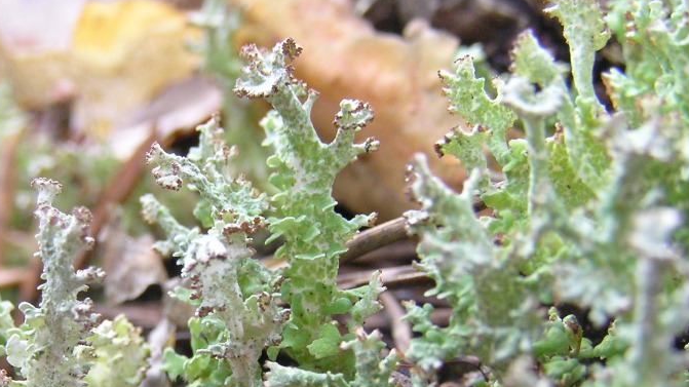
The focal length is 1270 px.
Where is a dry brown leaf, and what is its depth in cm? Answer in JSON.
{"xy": [107, 61], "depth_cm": 14.3}
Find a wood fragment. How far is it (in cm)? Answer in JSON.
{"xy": [376, 238], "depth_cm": 10.9}
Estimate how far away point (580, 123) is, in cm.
9.4
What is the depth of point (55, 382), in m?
0.093
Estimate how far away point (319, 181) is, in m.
0.097
